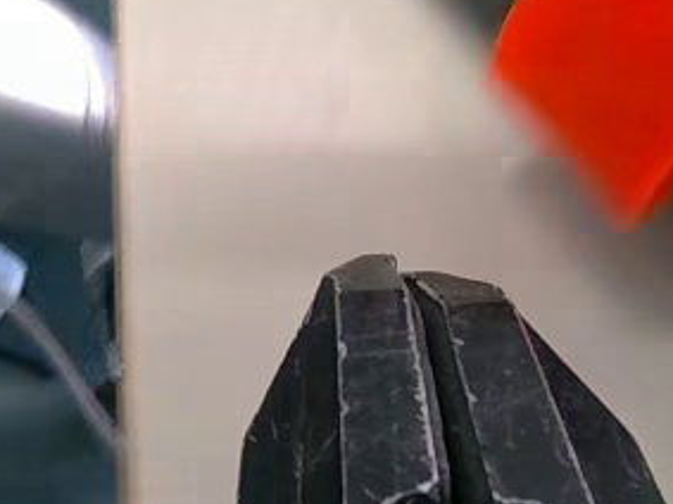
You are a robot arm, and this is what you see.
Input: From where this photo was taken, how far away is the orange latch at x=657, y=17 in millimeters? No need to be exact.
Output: 103 mm.
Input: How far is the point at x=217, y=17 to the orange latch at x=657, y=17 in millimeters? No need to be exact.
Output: 69 mm.
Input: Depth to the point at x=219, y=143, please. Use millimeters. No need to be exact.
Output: 138 mm.
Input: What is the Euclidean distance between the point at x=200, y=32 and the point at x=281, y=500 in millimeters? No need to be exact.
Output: 95 mm.
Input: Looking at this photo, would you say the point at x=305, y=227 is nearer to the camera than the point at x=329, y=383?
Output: No.
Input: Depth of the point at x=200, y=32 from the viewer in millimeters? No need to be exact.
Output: 145 mm.
